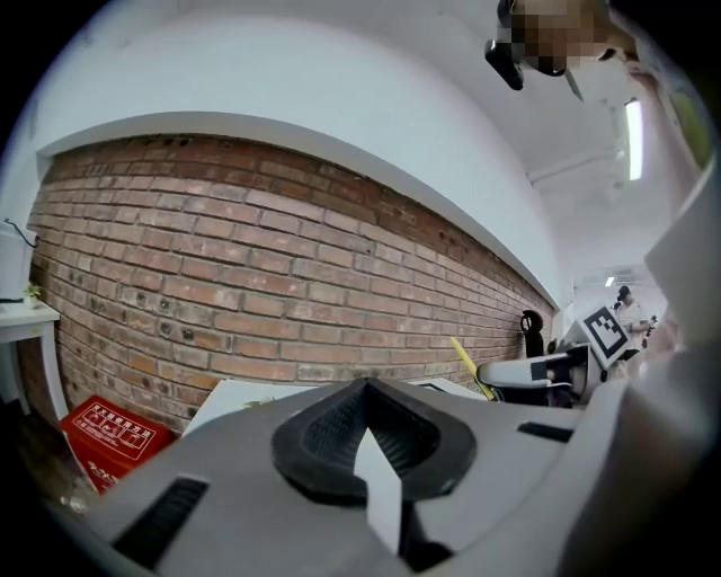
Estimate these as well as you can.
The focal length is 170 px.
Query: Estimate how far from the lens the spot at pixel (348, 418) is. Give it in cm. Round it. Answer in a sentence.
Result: The spot at pixel (348, 418) sits about 8 cm away.
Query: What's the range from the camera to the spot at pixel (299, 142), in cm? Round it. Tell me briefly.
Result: About 38 cm.
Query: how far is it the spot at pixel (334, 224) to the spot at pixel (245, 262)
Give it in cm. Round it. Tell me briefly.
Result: Just about 28 cm.
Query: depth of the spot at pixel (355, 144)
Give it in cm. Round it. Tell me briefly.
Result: Roughly 39 cm.
